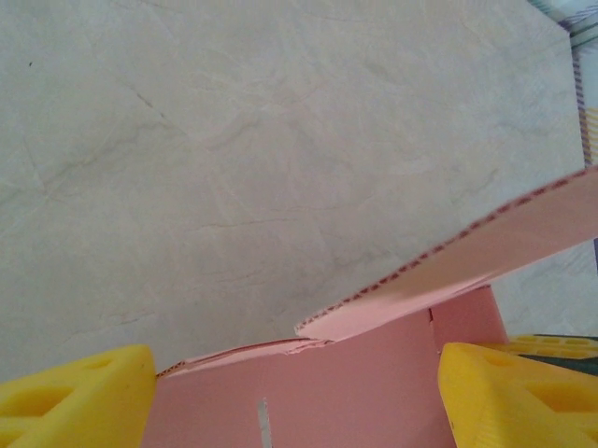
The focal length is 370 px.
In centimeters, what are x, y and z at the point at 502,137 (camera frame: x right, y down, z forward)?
(22.9, -9.6, 40.0)

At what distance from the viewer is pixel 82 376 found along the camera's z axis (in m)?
0.073

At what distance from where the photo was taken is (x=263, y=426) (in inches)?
7.38

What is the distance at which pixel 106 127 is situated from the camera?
18.4 cm

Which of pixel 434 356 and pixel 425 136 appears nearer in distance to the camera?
pixel 434 356

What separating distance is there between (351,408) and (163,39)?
24.1 centimetres

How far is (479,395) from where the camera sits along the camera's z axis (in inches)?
2.97

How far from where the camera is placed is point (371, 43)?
30.1cm

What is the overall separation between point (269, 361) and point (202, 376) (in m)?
0.036

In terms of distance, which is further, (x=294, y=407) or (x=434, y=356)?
(x=434, y=356)

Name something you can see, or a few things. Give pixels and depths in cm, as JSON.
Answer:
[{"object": "flat pink panel", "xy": [355, 383], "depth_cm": 22.1}]

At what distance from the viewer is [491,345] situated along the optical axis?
209mm

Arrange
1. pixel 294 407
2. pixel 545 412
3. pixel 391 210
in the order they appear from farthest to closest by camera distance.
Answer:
1. pixel 391 210
2. pixel 294 407
3. pixel 545 412

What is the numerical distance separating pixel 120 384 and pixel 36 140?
14.2 cm

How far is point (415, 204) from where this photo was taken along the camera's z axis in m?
0.306

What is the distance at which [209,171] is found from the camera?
212 millimetres

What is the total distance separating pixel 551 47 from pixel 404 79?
0.345m

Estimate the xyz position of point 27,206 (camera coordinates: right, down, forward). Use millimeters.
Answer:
(-119, -8, 162)
